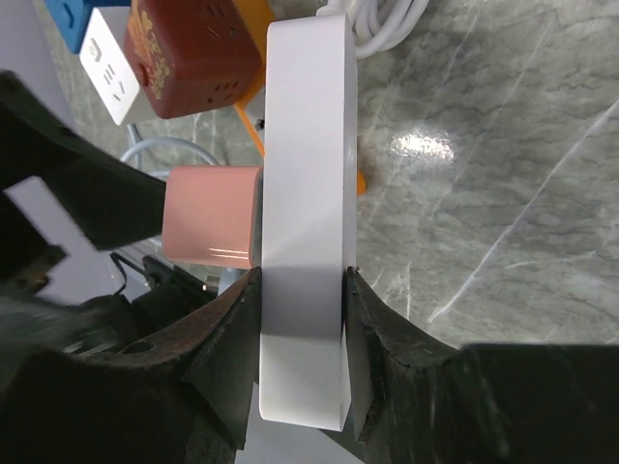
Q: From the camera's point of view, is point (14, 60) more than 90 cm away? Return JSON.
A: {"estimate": false}
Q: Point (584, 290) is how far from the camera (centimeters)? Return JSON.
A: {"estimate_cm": 20.1}
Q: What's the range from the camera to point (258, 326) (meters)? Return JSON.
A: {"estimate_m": 0.134}
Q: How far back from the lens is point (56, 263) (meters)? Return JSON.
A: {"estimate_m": 0.204}
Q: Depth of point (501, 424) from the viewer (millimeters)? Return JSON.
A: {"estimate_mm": 29}
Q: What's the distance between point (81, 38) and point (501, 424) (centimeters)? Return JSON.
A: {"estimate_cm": 33.6}
